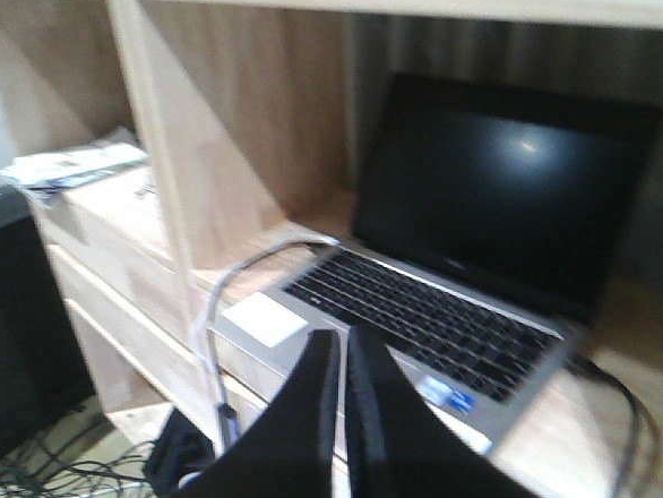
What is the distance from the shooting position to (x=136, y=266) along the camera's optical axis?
32.58 inches

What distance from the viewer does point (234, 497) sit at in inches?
2.44

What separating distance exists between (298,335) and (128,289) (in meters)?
0.44

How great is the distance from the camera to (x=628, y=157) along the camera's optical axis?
508mm

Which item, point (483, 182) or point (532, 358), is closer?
point (532, 358)

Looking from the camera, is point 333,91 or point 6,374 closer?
point 333,91

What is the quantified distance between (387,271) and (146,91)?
12.91 inches

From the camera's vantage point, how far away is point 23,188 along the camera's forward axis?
979mm

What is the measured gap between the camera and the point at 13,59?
40.24 inches

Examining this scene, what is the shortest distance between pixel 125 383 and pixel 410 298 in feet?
3.45

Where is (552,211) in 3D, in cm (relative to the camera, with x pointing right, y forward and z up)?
(21.9, 55.0, 3.8)

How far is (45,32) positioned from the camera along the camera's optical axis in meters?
1.04

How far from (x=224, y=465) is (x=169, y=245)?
666 millimetres

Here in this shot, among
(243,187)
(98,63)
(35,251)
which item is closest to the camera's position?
(243,187)

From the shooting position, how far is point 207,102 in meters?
0.64

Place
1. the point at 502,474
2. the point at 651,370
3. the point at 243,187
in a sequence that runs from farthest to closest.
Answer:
the point at 243,187
the point at 651,370
the point at 502,474

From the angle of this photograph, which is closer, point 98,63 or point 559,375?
point 559,375

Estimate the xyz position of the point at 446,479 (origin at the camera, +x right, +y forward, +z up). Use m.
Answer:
(0.013, 0.066, -0.027)

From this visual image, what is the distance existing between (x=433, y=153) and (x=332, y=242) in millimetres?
172

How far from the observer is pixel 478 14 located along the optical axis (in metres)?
0.30

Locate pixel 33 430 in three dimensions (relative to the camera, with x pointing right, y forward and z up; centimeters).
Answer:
(-76.8, 148.6, -46.8)

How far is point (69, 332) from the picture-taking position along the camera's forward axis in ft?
4.91

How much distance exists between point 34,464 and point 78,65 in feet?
3.22
